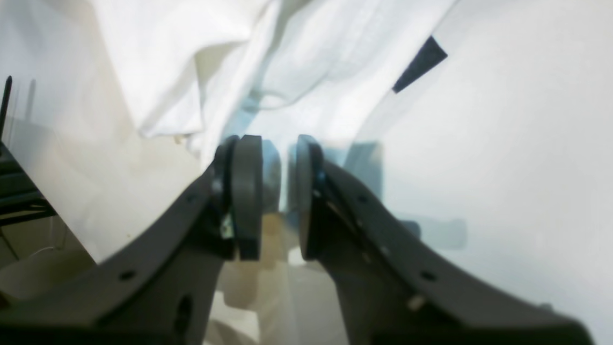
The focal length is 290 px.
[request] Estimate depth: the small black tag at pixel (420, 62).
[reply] 4.3 in
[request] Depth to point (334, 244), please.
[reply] 3.5 in
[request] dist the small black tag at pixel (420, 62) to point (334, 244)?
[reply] 2.9 in
